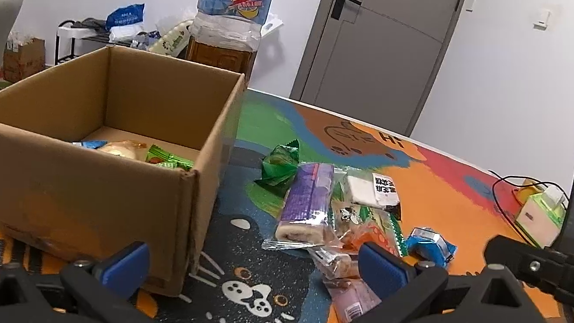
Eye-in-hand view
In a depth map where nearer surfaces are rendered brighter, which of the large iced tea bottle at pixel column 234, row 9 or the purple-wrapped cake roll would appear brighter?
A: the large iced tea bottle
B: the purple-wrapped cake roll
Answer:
B
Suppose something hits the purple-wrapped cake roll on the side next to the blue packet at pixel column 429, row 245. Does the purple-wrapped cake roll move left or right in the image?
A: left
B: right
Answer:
A
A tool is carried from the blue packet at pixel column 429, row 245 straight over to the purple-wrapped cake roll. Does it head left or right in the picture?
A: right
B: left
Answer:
B
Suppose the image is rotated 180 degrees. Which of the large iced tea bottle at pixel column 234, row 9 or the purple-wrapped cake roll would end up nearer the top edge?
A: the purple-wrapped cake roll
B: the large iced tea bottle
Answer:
A
